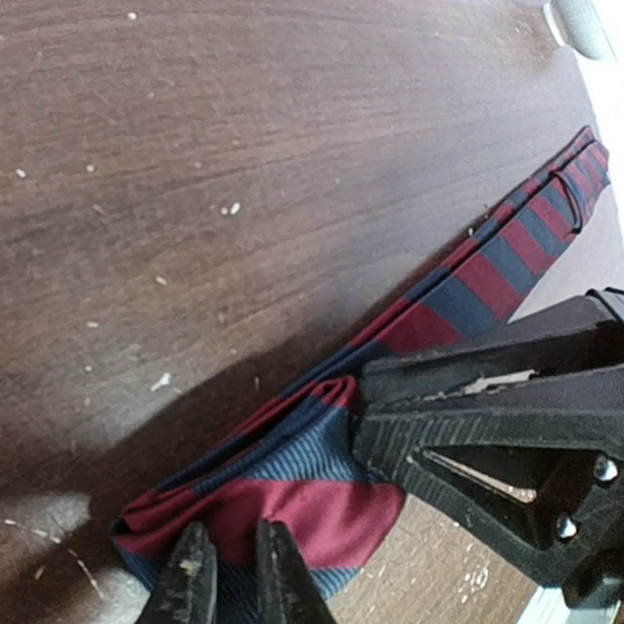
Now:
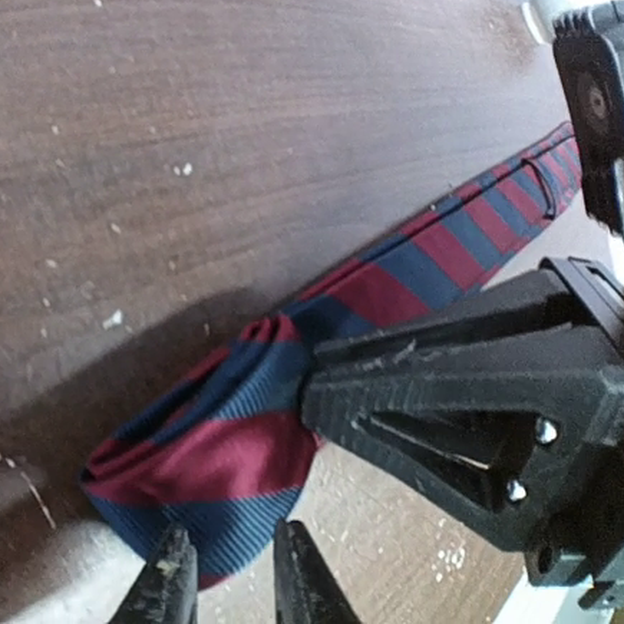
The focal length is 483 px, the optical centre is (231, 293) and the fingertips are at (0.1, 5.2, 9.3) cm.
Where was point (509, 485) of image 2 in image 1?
[560, 522]
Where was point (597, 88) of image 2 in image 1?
out of view
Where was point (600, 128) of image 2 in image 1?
out of view
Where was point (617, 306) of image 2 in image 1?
out of view
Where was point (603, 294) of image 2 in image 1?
out of view
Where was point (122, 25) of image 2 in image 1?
[160, 42]
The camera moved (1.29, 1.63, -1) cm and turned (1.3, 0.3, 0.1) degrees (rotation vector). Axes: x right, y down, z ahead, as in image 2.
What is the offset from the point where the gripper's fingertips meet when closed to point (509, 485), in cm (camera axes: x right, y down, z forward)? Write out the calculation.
Same point in image 1: (560, 522)
Lens distortion: too large to triangulate
Estimated depth ~ 10.5 cm
Right of the camera ~ 7.3 cm
Down from the camera ~ 5.0 cm
From the fingertips = (right, down, depth) - fingertips = (7.3, 5.0, 10.5) - (0.1, 5.2, 9.3) = (7.2, -0.2, 1.2) cm
Between the fingers? no
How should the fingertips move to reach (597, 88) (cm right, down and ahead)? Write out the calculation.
Same point in image 1: out of view, so can't triangulate
Estimated depth ~ 7.9 cm
Right of the camera ~ 8.1 cm
Down from the camera ~ -4.6 cm
From the fingertips = (right, down, depth) - fingertips = (8.1, -4.6, 7.9) - (0.1, 5.2, 9.3) = (8.0, -9.8, -1.4) cm
Between the fingers? no
